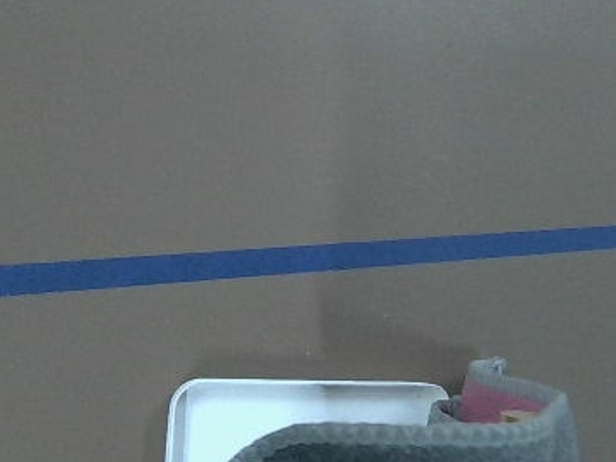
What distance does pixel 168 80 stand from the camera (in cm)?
28.3

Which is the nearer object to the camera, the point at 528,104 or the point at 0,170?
the point at 0,170

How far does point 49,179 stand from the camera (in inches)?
10.56

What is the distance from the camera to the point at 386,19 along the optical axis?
0.31m

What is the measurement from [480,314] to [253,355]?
0.308 ft

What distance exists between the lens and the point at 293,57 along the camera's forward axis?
29.9cm

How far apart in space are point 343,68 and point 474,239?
0.278ft

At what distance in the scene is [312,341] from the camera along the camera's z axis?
293 mm

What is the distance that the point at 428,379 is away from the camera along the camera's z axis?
30.7 centimetres

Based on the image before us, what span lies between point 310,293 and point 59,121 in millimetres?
103

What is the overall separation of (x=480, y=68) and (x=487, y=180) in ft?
0.15

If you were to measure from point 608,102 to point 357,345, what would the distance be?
15.6 centimetres

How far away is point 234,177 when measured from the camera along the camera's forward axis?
28.8cm

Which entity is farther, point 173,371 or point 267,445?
point 173,371

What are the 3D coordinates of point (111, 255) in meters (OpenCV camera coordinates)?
(-0.065, 0.008, 0.273)

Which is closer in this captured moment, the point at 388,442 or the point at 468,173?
the point at 388,442

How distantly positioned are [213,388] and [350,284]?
6.3 centimetres

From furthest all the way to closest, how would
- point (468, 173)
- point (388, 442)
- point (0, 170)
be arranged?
1. point (468, 173)
2. point (0, 170)
3. point (388, 442)

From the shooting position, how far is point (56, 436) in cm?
26.3

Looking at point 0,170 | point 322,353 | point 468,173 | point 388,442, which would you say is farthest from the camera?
point 468,173

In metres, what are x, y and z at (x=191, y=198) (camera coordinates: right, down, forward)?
(-0.040, -0.011, 0.283)

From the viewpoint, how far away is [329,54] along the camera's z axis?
30.4 centimetres

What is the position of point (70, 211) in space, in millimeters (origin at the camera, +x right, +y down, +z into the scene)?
(-78, -6, 270)
